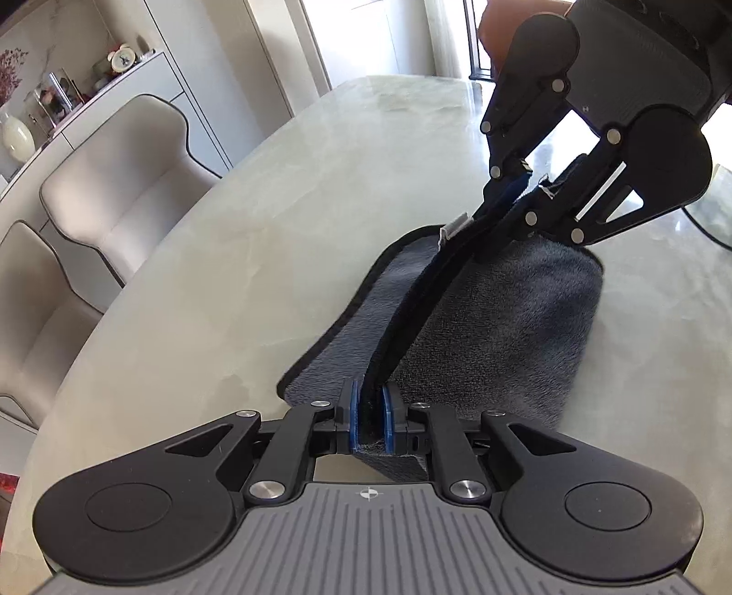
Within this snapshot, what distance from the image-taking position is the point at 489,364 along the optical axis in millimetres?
177

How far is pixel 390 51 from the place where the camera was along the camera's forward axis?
4.524ft

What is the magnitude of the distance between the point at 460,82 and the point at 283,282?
40.7cm

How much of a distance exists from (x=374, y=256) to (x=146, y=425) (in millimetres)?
229

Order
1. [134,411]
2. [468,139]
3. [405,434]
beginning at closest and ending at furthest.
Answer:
[405,434]
[134,411]
[468,139]

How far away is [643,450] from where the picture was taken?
0.14 m

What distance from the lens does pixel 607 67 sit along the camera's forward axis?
0.10m

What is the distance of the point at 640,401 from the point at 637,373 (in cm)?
1.8

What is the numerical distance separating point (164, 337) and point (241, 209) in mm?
158

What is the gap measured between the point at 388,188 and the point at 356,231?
0.06 m

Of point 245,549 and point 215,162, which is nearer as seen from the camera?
point 245,549

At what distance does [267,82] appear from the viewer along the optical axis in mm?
1062

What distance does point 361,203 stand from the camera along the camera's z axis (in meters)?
0.29

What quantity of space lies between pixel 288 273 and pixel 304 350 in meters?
0.07

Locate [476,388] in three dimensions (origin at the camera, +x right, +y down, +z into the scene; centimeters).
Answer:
(5.3, 4.1, 16.8)

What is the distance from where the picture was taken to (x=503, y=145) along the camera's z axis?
165mm

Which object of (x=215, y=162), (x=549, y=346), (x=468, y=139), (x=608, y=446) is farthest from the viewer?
(x=215, y=162)

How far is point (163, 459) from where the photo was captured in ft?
0.20

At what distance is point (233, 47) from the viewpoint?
870mm

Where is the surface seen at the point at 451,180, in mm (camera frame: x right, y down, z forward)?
(71, -117, 289)

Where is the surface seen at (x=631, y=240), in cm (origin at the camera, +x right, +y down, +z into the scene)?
(20.9, -5.6, 21.4)

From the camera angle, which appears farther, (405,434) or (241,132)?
(241,132)
